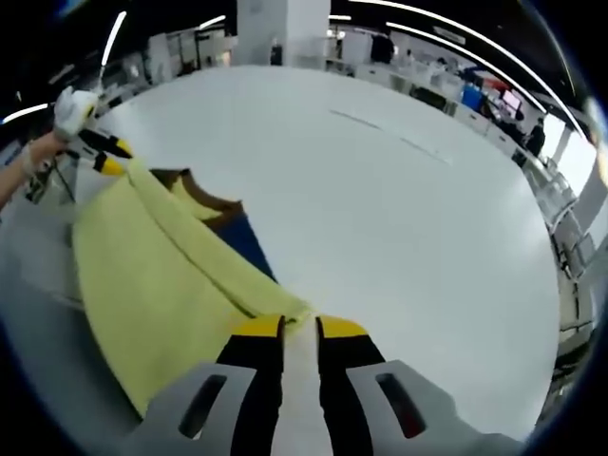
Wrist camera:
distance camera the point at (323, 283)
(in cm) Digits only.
16.6
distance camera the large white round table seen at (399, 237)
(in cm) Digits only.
19.9
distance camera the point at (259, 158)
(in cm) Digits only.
27.6
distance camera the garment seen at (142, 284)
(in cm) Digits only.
14.2
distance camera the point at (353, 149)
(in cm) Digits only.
30.3
